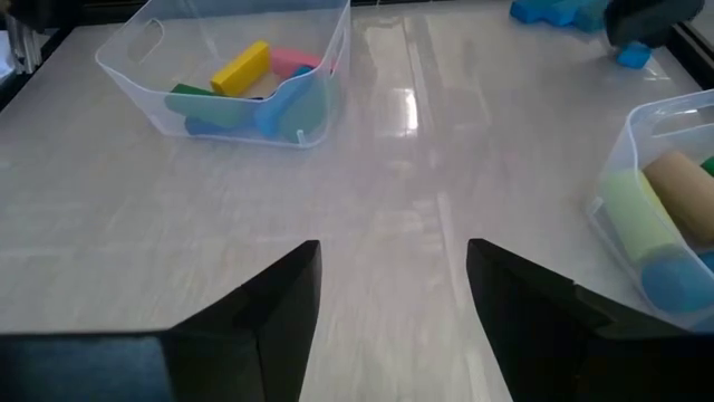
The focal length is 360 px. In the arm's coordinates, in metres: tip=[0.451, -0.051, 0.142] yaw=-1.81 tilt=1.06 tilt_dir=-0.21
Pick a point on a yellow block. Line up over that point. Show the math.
Yellow block: pixel (249, 66)
Going straight down, the gripper lands at: (389, 383)
Error right in the image ~ -0.129 m
Error up in the image ~ 0.296 m
Image right, in the arm's axes = (cos(yaw), sin(yaw)) = (cos(-1.81), sin(-1.81)) = (-0.237, -0.972)
Image up, in the arm's axes = (-sin(yaw), cos(yaw)) = (0.972, -0.237)
Move = error right * image right + error up * image up = -0.129 * (-0.237, -0.972) + 0.296 * (0.972, -0.237) = (0.318, 0.055) m
New position = tip + move = (0.451, -0.051) + (0.318, 0.055) = (0.769, 0.004) m
Distance to move = sqrt(0.318**2 + 0.055**2) = 0.323 m
Lined up before moving (within 0.02 m)? 0.323 >= 0.02, so no
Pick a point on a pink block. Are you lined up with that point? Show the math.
Pink block: pixel (288, 59)
Going straight down, the gripper lands at: (389, 383)
Error right in the image ~ -0.083 m
Error up in the image ~ 0.282 m
Image right, in the arm's axes = (cos(yaw), sin(yaw)) = (cos(-1.81), sin(-1.81)) = (-0.237, -0.972)
Image up, in the arm's axes = (-sin(yaw), cos(yaw)) = (0.972, -0.237)
Move = error right * image right + error up * image up = -0.083 * (-0.237, -0.972) + 0.282 * (0.972, -0.237) = (0.294, 0.014) m
New position = tip + move = (0.451, -0.051) + (0.294, 0.014) = (0.745, -0.037) m
Distance to move = sqrt(0.294**2 + 0.014**2) = 0.294 m
Lined up (within 0.02 m)? 0.294 >= 0.02, so no
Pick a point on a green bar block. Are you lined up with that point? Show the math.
Green bar block: pixel (221, 111)
Going straight down, the gripper lands at: (389, 383)
Error right in the image ~ -0.130 m
Error up in the image ~ 0.201 m
Image right, in the arm's axes = (cos(yaw), sin(yaw)) = (cos(-1.81), sin(-1.81)) = (-0.237, -0.972)
Image up, in the arm's axes = (-sin(yaw), cos(yaw)) = (0.972, -0.237)
Move = error right * image right + error up * image up = -0.130 * (-0.237, -0.972) + 0.201 * (0.972, -0.237) = (0.226, 0.079) m
New position = tip + move = (0.451, -0.051) + (0.226, 0.079) = (0.677, 0.028) m
Distance to move = sqrt(0.226**2 + 0.079**2) = 0.239 m
Lined up (within 0.02 m)? 0.239 >= 0.02, so no
